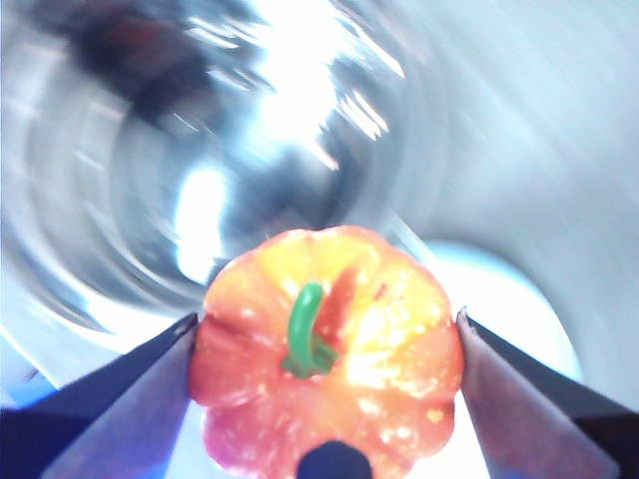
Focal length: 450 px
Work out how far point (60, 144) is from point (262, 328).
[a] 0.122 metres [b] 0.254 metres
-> b
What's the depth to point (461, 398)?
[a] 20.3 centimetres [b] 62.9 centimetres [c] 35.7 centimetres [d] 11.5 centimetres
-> d
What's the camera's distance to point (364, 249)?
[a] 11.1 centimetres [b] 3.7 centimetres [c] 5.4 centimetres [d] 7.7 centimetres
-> a
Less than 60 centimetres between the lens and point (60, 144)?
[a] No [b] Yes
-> b
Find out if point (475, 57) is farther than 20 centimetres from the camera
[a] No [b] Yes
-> b
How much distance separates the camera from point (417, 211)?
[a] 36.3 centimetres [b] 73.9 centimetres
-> a
